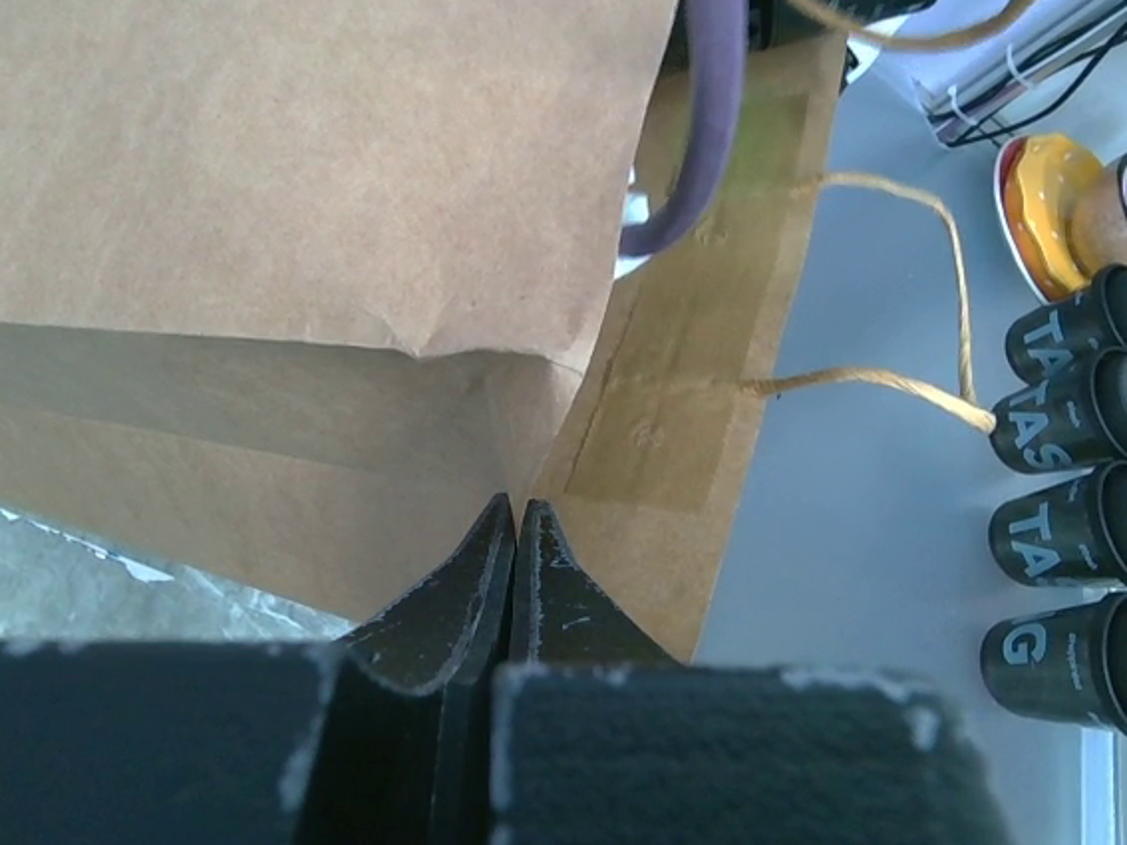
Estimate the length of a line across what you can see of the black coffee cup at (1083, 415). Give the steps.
True size ≈ 7.7 cm
Edge pixels: (1079, 360), (1087, 465)
Apparent size = √((1087 − 1079)² + (465 − 360)²) = 105 px
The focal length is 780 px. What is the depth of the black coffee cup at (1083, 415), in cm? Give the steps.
Depth = focal length × true size ÷ apparent size = 780 × 7.7 ÷ 105 = 57.2 cm
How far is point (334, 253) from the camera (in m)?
0.133
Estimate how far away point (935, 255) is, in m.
0.657
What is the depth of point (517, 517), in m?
0.141
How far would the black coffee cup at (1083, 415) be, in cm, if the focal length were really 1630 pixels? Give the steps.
Depth = focal length × true size ÷ apparent size = 1630 × 7.7 ÷ 105 = 119.5 cm
